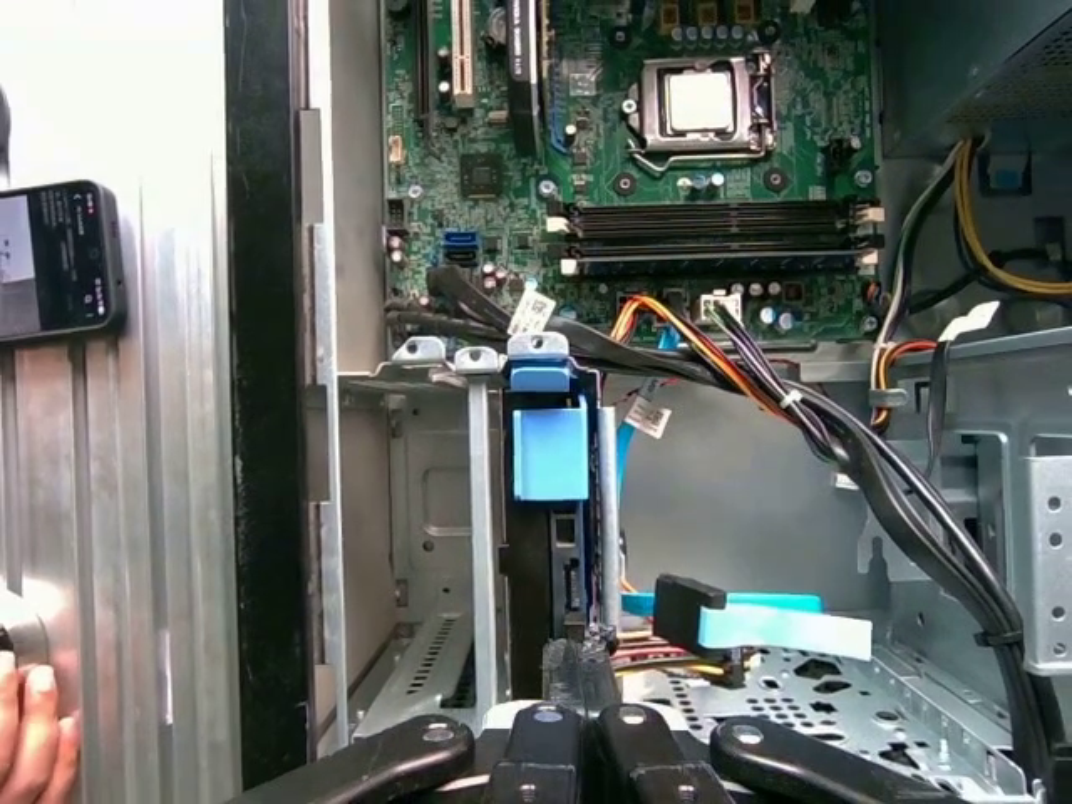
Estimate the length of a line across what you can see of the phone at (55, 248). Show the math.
True span ≈ 7.8 cm
Endpoints: (47, 184), (66, 333)
Span in pixels = √((66 - 47)² + (333 - 184)²) = 150 px
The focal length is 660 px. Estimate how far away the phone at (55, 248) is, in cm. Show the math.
Depth = focal length × true span / span in pixels = 660 × 7.8 / 150 = 34.3 cm
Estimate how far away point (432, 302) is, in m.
0.322
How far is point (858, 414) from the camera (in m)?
0.337
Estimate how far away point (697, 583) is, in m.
0.141
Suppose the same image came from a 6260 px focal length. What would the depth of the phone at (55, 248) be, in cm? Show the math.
Depth = focal length × true span / span in pixels = 6260 × 7.8 / 150 = 325.5 cm
